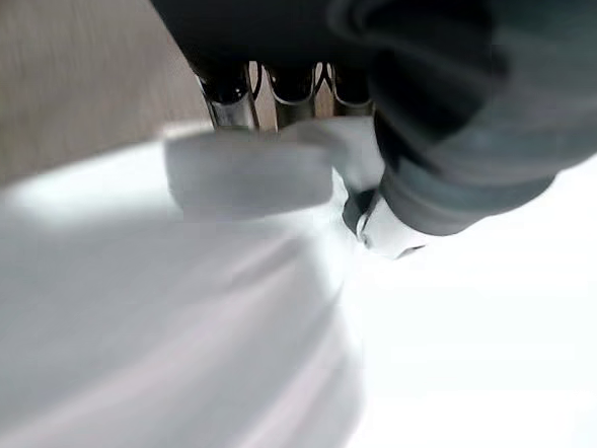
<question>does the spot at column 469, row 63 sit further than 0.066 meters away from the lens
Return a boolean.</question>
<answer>false</answer>
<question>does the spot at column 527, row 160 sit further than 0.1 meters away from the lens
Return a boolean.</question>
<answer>false</answer>
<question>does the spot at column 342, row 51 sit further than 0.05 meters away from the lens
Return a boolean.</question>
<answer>true</answer>
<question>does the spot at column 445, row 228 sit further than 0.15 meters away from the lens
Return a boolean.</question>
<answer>false</answer>
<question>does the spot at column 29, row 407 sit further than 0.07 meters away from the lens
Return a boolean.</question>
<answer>true</answer>
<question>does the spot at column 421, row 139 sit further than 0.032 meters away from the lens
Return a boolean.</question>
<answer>true</answer>
